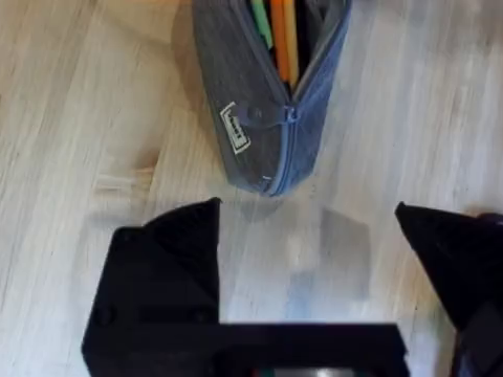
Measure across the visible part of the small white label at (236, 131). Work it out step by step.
Actual size ≈ 3.8 cm
Endpoints: (227, 106), (243, 150)
Size in the image = sqrt((243 - 227)^2 + (150 - 106)^2) = 47 px
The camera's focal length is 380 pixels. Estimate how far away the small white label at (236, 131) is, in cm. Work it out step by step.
Depth = focal length * actual size / size in the image = 380 * 3.8 / 47 = 30.7 cm
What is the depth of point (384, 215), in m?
0.339
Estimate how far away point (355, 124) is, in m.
0.348
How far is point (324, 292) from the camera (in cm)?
32.9
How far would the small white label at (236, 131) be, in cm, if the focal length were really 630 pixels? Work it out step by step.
Depth = focal length * actual size / size in the image = 630 * 3.8 / 47 = 50.9 cm
